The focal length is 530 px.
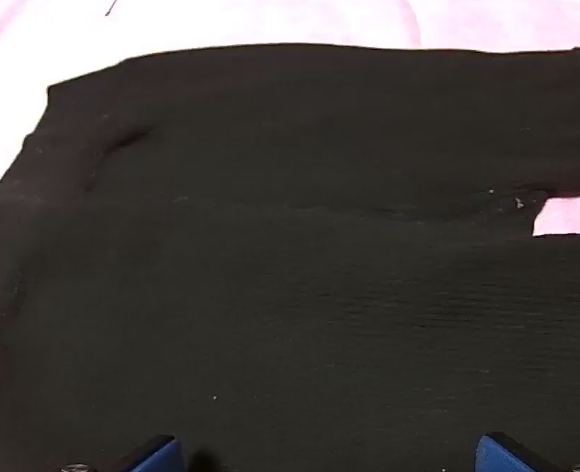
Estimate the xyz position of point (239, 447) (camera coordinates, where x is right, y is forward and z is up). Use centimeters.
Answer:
(-1.8, 16.5, -6.9)

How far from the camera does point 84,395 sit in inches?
7.24

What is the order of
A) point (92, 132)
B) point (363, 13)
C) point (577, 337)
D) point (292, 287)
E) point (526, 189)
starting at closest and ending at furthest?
point (577, 337), point (292, 287), point (526, 189), point (92, 132), point (363, 13)

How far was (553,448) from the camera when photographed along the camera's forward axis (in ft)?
0.480

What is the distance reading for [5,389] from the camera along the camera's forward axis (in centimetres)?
19.0

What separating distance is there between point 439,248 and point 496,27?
232mm

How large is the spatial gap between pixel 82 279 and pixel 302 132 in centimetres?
13.6

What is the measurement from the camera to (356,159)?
0.263 metres

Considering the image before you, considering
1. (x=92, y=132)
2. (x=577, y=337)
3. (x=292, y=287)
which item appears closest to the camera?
(x=577, y=337)

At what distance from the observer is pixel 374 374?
174 millimetres

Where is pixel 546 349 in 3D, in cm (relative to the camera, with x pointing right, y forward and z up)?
(8.8, 16.4, -3.7)

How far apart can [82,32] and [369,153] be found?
27.9cm

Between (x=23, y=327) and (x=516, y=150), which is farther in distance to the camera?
(x=516, y=150)

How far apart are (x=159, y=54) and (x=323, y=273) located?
0.226 metres

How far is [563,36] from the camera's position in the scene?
1.087 feet

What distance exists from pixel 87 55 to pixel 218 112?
0.152 m

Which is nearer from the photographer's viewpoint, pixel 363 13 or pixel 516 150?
pixel 516 150

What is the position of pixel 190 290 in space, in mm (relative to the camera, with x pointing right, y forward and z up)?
(-40, 212, -21)

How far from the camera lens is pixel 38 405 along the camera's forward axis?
7.22 inches

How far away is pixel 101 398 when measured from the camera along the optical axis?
183 millimetres

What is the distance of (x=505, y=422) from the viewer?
0.154 metres

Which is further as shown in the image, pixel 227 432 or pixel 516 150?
pixel 516 150

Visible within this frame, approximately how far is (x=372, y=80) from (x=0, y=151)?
0.246 meters
